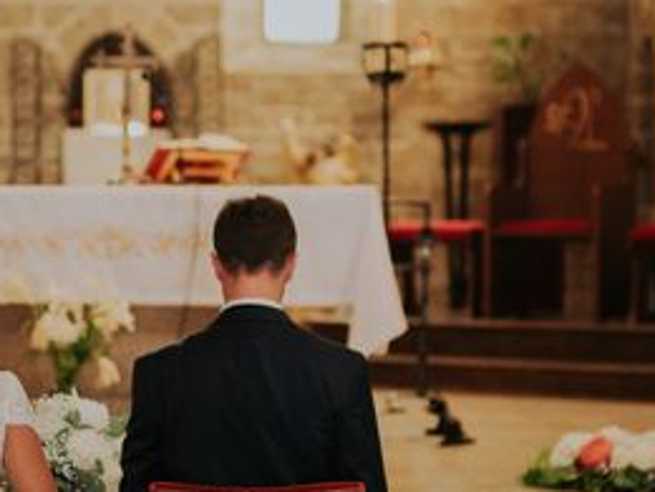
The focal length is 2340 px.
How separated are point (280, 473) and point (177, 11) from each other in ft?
35.6

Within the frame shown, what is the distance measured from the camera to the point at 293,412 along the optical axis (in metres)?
4.64

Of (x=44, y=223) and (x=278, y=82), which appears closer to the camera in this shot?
(x=44, y=223)

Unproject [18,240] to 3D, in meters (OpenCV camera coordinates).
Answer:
(-1.14, -0.02, 8.61)

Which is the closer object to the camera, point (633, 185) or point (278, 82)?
point (633, 185)

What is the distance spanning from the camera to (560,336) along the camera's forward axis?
39.8 ft

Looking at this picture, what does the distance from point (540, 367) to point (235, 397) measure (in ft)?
23.8

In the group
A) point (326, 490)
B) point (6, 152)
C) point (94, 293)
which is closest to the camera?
point (326, 490)

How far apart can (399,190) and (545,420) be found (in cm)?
523

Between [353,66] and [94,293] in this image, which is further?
[353,66]

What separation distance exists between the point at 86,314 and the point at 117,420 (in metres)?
2.48

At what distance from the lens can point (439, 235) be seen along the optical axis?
13.2 meters

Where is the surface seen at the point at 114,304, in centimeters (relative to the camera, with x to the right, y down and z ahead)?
(-73, 20, 797)

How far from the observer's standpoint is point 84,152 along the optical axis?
9633 mm

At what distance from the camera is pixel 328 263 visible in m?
8.69

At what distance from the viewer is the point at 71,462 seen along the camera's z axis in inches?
202

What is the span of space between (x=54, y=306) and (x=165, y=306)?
1.15 m

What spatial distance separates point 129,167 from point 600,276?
3929 millimetres

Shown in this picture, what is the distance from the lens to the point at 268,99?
50.4 ft

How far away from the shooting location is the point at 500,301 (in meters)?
13.4

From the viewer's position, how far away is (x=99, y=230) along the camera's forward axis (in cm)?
862

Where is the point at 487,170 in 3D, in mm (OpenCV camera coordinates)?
(1049, -495, 15464)

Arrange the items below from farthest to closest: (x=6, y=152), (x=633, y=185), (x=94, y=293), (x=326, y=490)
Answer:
(x=6, y=152), (x=633, y=185), (x=94, y=293), (x=326, y=490)
